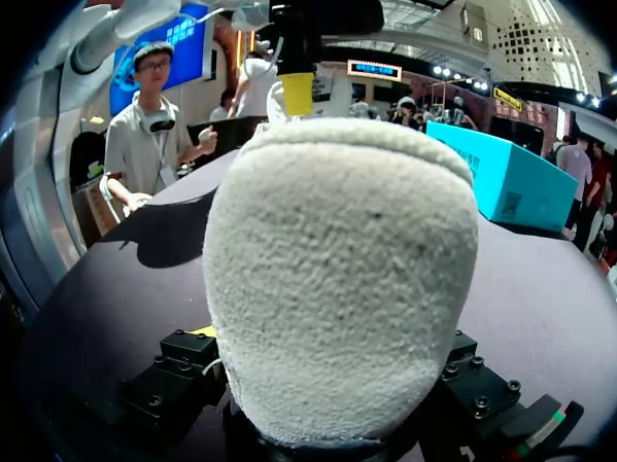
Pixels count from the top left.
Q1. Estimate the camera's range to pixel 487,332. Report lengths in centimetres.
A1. 11.1 cm

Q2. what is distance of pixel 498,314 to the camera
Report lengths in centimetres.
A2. 12.3 cm

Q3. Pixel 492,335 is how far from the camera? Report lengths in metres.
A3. 0.107 m

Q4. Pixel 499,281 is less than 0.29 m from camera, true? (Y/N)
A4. Y

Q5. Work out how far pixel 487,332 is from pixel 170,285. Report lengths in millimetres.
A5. 270 mm

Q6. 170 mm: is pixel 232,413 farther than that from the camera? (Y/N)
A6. N

